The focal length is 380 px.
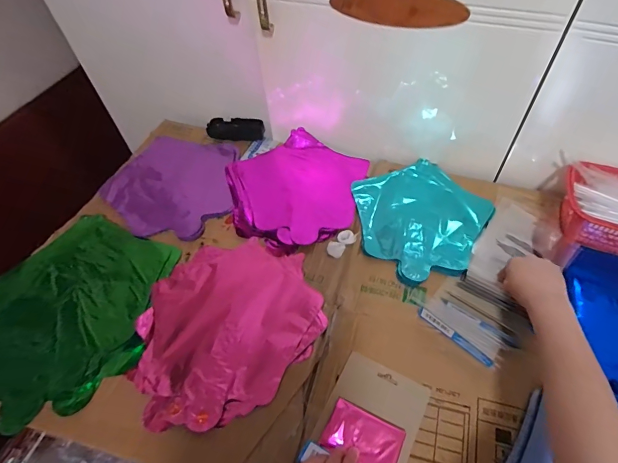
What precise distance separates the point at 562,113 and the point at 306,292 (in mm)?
519

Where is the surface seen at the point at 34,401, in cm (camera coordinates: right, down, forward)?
(-34.1, 21.3, 51.0)

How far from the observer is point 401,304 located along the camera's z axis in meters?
0.547

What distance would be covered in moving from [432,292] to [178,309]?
0.373 m

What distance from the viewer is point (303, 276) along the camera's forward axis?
585mm

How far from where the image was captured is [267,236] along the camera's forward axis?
2.062 feet

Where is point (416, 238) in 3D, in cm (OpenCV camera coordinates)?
(17.8, 1.2, 60.1)

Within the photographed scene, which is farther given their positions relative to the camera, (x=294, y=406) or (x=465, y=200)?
(x=465, y=200)

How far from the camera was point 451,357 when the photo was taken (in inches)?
19.58

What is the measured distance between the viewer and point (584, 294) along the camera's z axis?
1.768ft

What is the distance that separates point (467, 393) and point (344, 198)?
1.191 ft

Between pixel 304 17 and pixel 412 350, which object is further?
pixel 304 17

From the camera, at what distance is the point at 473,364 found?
1.610ft

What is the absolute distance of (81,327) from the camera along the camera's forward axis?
54.8 cm

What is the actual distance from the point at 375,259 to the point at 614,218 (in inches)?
15.37

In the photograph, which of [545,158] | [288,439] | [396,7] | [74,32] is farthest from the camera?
[74,32]

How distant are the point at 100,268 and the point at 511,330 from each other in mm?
609

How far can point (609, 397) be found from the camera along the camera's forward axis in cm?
32.3

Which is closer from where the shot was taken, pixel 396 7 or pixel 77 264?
pixel 396 7

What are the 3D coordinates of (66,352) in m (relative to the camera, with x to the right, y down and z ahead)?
(-0.318, 0.160, 0.534)

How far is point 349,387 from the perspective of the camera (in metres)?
0.486

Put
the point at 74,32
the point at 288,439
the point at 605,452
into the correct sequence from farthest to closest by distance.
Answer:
the point at 74,32 > the point at 288,439 > the point at 605,452

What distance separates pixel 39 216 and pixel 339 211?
2.608 ft
